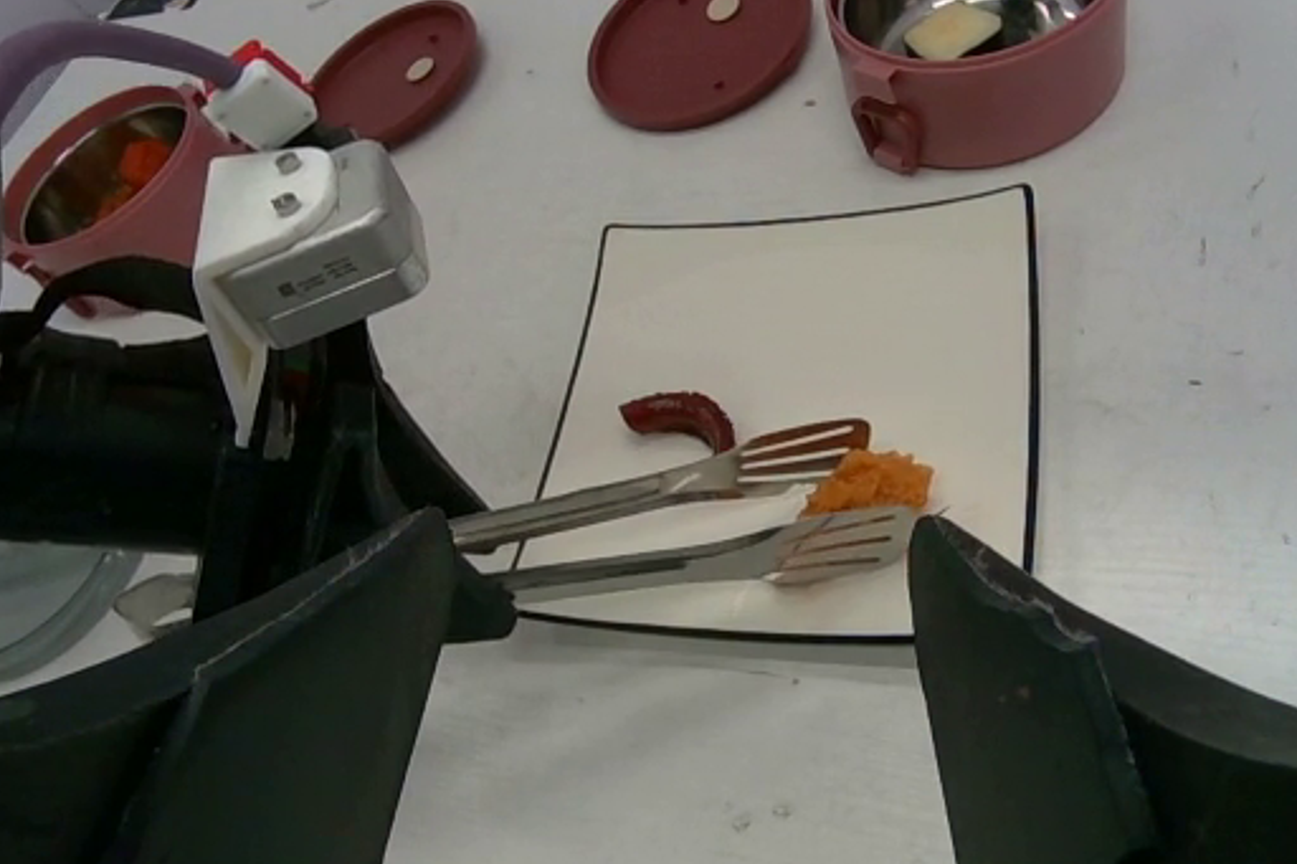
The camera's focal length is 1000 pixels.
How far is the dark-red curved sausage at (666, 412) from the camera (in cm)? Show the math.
True size ≈ 5.2 cm
Endpoints: (625, 403), (734, 429)
Size in the image = √((734 - 625)² + (429 - 403)²) = 112 px
Depth = focal length × true size / size in the image = 1000 × 5.2 / 112 = 46.4 cm
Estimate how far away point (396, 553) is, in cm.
12.6
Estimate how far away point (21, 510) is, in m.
0.252
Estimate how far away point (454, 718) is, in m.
0.422
